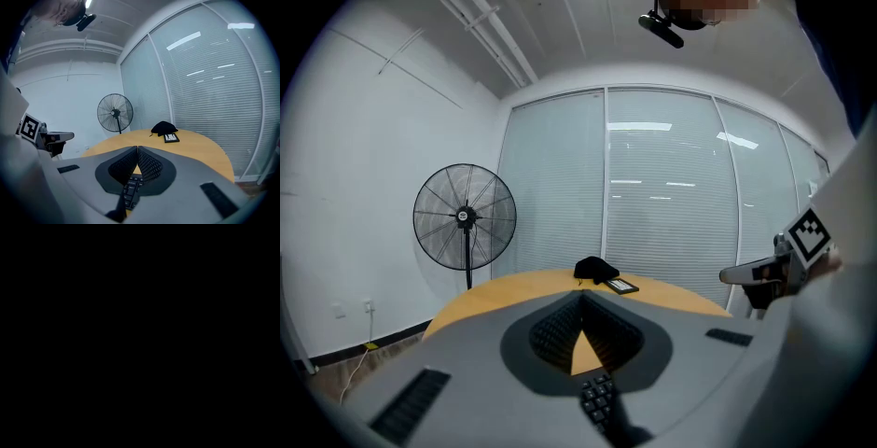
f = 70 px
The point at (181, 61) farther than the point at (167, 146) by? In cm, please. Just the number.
17.1
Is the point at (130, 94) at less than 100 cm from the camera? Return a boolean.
false
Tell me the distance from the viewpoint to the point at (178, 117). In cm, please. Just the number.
74.9
